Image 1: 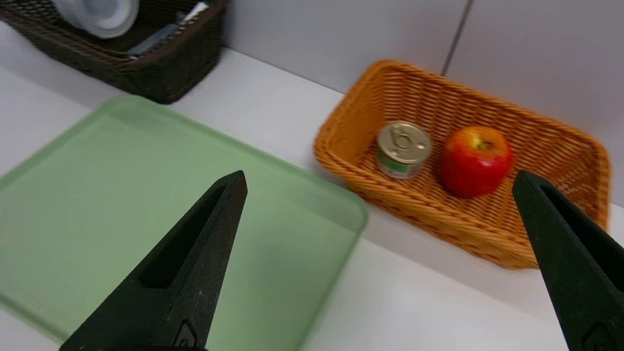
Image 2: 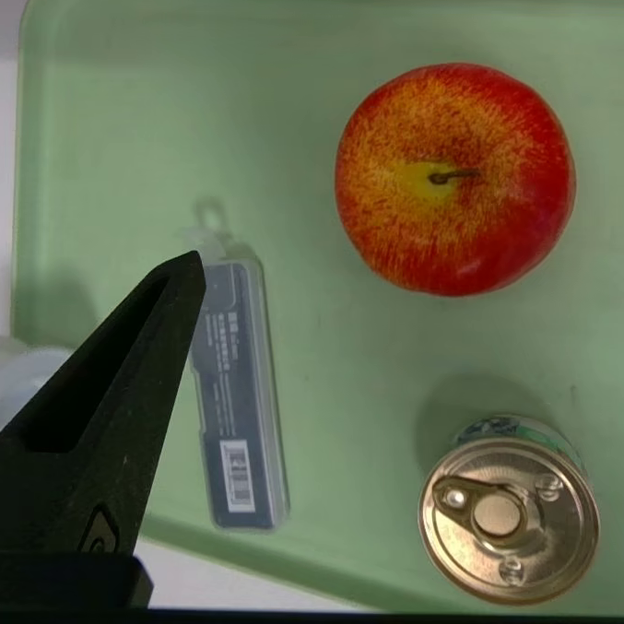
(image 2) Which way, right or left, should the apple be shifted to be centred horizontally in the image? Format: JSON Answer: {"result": "left"}
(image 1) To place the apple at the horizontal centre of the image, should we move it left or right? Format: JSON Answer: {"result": "left"}
